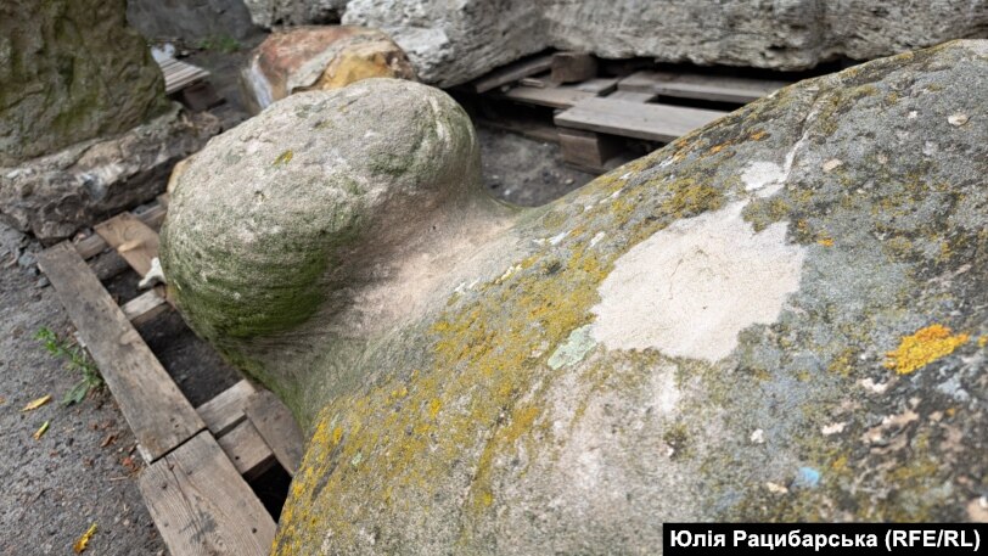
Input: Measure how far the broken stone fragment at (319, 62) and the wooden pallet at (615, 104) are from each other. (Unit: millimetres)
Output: 808 mm
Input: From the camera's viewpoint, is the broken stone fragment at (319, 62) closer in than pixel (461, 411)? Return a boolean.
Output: False
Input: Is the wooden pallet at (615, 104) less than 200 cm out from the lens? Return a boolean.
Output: False
